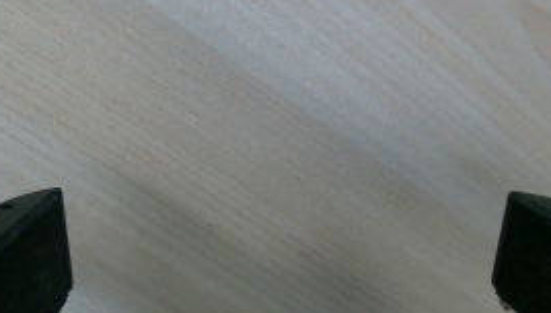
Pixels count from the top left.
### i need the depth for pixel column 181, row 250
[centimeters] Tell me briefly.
11.9 centimeters.

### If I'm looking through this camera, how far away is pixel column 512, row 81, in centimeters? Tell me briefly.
Approximately 14.1 centimeters.

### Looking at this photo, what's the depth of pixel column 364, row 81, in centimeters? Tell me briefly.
13.2 centimeters.

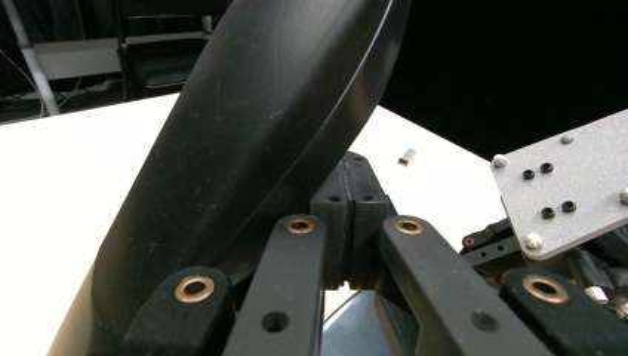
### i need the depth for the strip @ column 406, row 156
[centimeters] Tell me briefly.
41.7 centimeters.

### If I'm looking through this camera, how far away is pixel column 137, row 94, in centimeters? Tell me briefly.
Approximately 112.9 centimeters.

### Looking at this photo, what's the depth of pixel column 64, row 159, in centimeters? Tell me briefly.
35.1 centimeters.

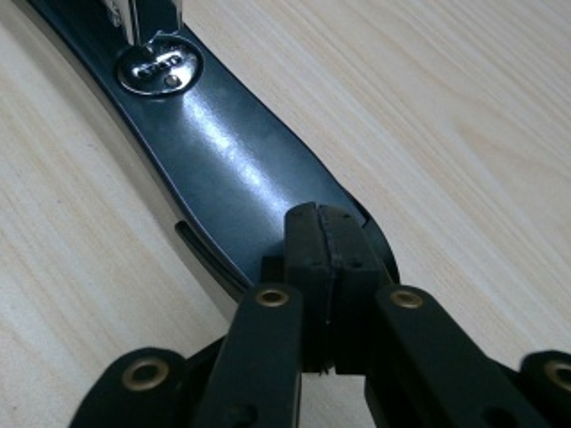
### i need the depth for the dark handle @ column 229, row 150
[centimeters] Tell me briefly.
11.8 centimeters.

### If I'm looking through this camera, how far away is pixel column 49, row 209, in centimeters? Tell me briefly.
Approximately 11.7 centimeters.

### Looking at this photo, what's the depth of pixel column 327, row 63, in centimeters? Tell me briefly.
16.6 centimeters.

